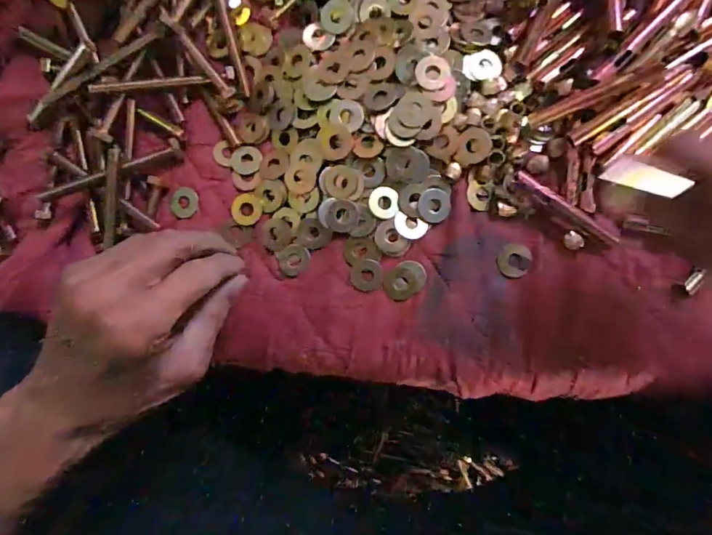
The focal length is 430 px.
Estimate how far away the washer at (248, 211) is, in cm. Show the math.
Edges: (246, 192), (246, 226)
Actual size ≈ 2.6 cm
Apparent size = 226 - 192 = 34 px
Depth = focal length * actual size / apparent size = 430 * 2.6 / 34 = 32.9 cm
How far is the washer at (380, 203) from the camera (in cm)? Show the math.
Edges: (383, 186), (383, 219)
Actual size ≈ 2.5 cm
Apparent size = 219 - 186 = 33 px
Depth = focal length * actual size / apparent size = 430 * 2.5 / 33 = 32.6 cm
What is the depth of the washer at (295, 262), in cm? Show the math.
Edges: (275, 256), (310, 256)
Actual size ≈ 2.7 cm
Apparent size = 310 - 275 = 35 px
Depth = focal length * actual size / apparent size = 430 * 2.7 / 35 = 33.2 cm
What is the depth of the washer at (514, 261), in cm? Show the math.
Edges: (496, 260), (532, 260)
Actual size ≈ 2.6 cm
Apparent size = 532 - 496 = 36 px
Depth = focal length * actual size / apparent size = 430 * 2.6 / 36 = 31.1 cm
